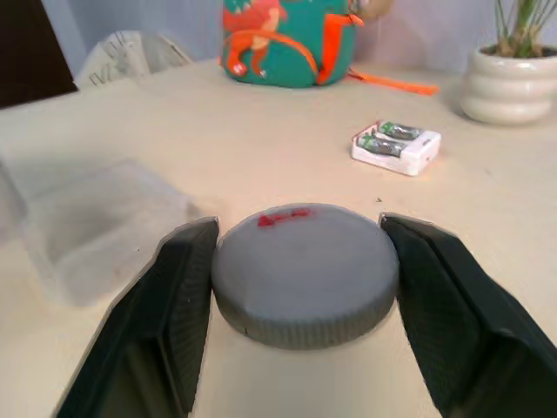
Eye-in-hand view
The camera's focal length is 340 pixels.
(1) Estimate depth: the round grey screw lid at (305,271). Roughly is fine.
Solution: approx. 8 centimetres
(2) In the real world, how wide is the round grey screw lid at (305,271)? Roughly is fine.
Solution: approx. 4 centimetres
